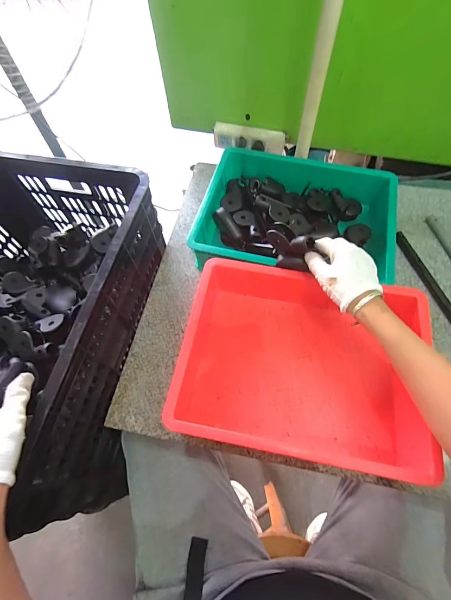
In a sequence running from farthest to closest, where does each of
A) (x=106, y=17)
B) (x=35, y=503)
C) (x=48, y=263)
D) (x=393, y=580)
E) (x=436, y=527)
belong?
(x=106, y=17), (x=48, y=263), (x=436, y=527), (x=393, y=580), (x=35, y=503)

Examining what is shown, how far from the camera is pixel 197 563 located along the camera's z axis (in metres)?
0.439

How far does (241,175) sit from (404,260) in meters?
0.365

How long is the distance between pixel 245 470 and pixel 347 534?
674 mm

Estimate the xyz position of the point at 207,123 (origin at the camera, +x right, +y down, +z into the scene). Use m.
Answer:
(-0.043, -0.427, 0.756)

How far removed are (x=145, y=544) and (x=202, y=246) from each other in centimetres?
47.7

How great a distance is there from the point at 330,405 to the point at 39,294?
52.7cm

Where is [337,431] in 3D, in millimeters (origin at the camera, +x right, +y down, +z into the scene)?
(166, 195, 454)

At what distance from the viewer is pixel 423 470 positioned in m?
0.361

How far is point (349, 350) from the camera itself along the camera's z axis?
50.4 centimetres

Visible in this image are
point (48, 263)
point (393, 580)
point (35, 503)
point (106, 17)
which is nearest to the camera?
point (35, 503)

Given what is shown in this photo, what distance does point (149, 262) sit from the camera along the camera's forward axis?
592 millimetres

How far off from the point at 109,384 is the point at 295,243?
1.224 ft

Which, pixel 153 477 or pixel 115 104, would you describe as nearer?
pixel 153 477

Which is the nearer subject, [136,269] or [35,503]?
[35,503]

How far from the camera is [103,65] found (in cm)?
83.7

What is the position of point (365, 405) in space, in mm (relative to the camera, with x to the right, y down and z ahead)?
(213, 161, 467)

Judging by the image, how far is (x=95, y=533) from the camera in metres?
1.034

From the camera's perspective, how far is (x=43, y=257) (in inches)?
23.68

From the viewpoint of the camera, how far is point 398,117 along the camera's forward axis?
66.4cm

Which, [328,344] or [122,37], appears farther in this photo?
[122,37]

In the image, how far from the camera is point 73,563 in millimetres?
994

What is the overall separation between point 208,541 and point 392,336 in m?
0.402
